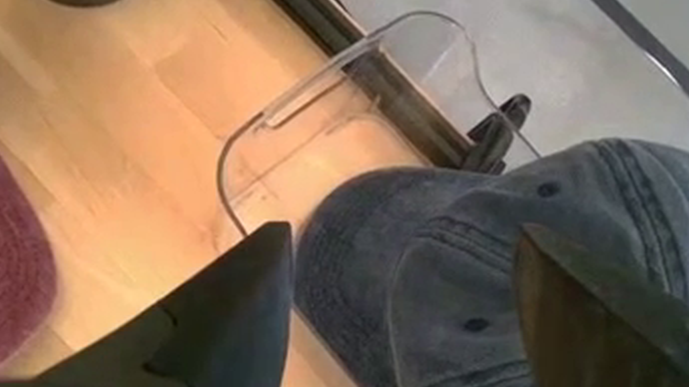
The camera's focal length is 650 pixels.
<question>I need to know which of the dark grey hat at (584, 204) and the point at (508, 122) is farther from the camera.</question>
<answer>Farther: the point at (508, 122)</answer>
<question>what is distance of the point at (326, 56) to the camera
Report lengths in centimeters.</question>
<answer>I'd say 44.4 cm.</answer>
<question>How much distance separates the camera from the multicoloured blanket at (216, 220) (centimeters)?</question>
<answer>The camera can't see the multicoloured blanket from here.</answer>
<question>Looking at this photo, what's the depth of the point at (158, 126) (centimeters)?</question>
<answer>Close to 39.2 cm.</answer>
